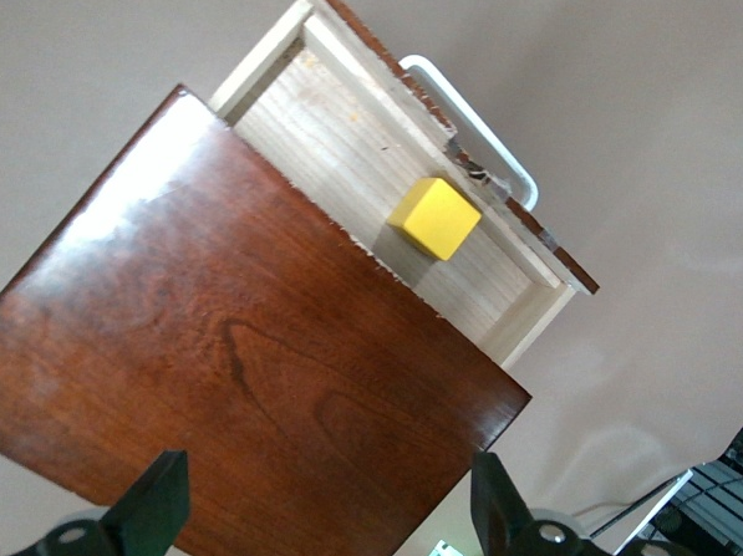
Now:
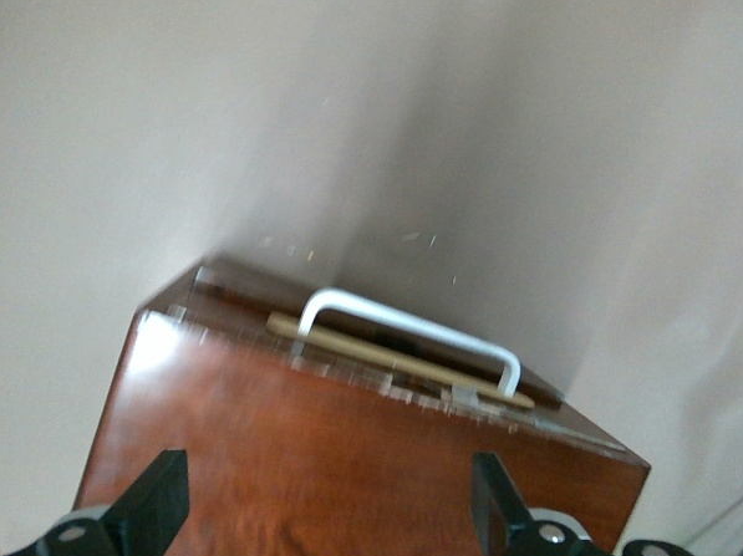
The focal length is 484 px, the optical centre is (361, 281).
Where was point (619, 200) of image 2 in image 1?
[573, 219]
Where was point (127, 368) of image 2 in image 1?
[153, 126]
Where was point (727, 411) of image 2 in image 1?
[594, 431]
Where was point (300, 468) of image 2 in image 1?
[260, 276]
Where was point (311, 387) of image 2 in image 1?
[297, 209]
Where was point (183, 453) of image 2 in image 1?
on the gripper
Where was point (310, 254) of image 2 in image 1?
hidden
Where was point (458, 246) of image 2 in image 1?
hidden
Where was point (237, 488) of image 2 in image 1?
[201, 271]
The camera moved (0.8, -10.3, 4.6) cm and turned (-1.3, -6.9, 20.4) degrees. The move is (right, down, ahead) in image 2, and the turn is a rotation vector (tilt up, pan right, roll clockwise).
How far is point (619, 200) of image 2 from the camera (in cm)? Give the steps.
In image 1: (573, 219)
Lens distortion: small
With the camera's turn undone = (573, 219) rotated by (1.3, 6.9, -20.4) degrees = (606, 119)
Parallax in y = 119 - 200 = -81 px
Pixels from centre = 119 - 281 = -162 px
Depth = (focal length * move down - pixels from centre * move ahead) / parallax = (484 * (-10.3) - (-162) * 4.6) / (-81) = (-4985.2 - (-745.2)) / (-81) = -4240 / (-81) = 52.3 cm
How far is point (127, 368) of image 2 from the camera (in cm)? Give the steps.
In image 1: (153, 126)
Lens distortion: small
With the camera's turn undone = (153, 126) rotated by (1.3, 6.9, -20.4) degrees = (177, 191)
Parallax in y = 191 - 368 = -177 px
Pixels from centre = 191 - 281 = -90 px
Depth = (focal length * move down - pixels from centre * move ahead) / parallax = (484 * (-10.3) - (-90) * 4.6) / (-177) = (-4985.2 - (-414)) / (-177) = -4571.2 / (-177) = 25.8 cm
